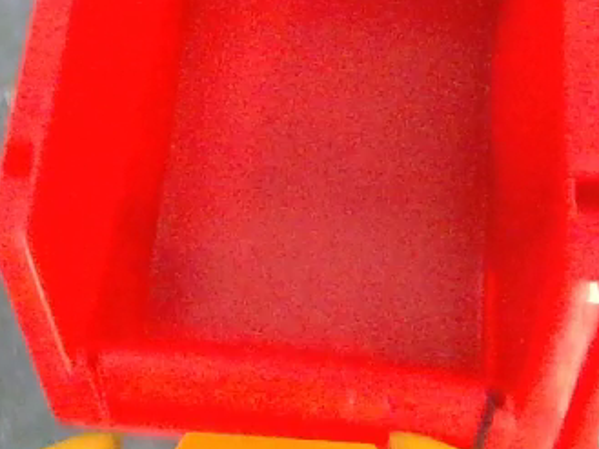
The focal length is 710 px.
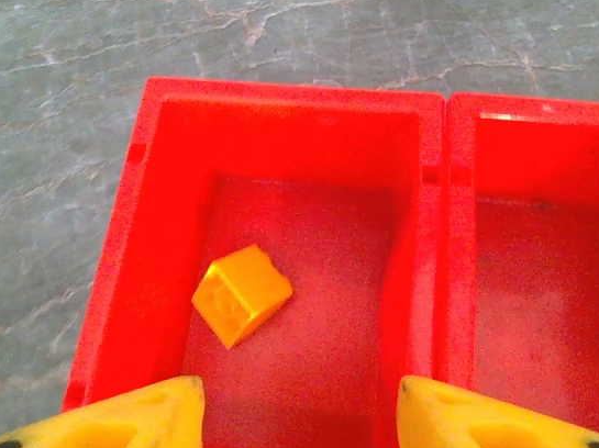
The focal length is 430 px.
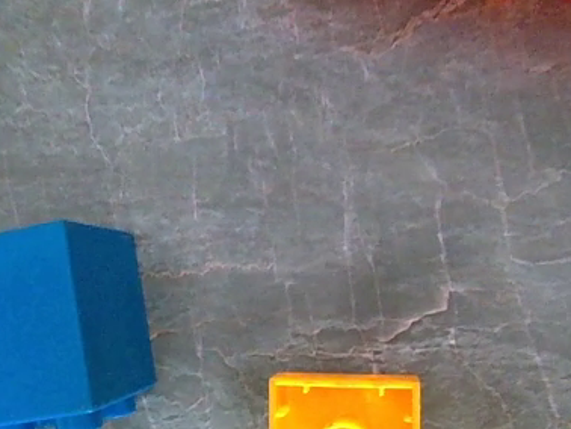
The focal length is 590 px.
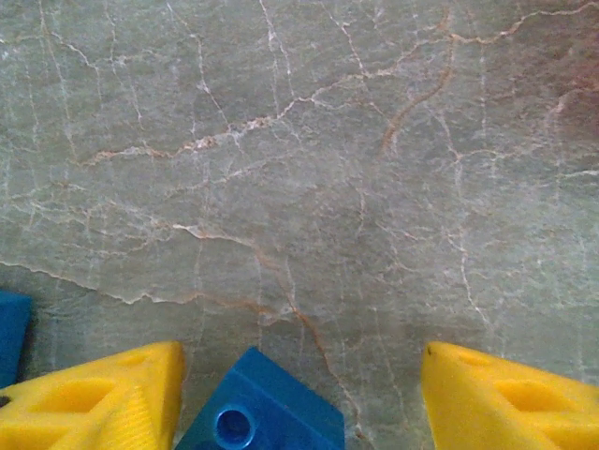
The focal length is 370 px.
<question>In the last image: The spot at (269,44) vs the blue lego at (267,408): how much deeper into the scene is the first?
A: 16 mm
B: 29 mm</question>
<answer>B</answer>
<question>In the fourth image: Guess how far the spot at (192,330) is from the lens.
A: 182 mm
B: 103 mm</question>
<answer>B</answer>
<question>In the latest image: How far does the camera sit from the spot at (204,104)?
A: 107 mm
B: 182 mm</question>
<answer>A</answer>
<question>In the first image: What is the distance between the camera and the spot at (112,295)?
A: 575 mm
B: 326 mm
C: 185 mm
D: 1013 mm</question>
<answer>C</answer>
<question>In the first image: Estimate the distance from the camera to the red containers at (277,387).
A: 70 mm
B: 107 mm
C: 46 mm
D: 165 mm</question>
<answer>D</answer>
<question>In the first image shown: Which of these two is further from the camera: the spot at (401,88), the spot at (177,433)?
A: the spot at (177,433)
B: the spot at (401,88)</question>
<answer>B</answer>
